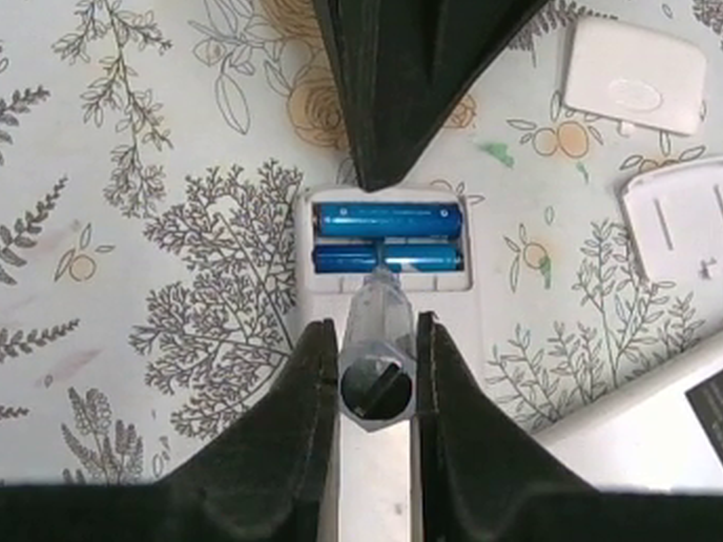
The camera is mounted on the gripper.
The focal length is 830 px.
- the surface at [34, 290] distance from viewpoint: 10 inches.
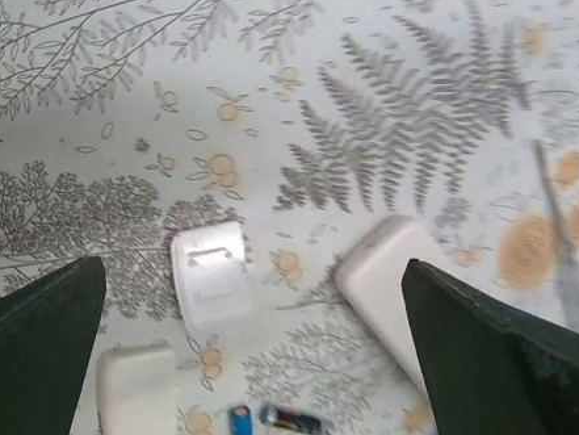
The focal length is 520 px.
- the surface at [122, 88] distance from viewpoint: 8 inches.
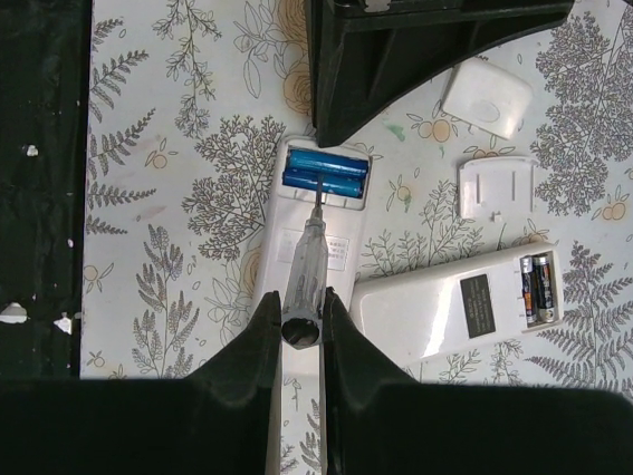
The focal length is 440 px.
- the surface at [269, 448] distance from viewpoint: 3 inches.
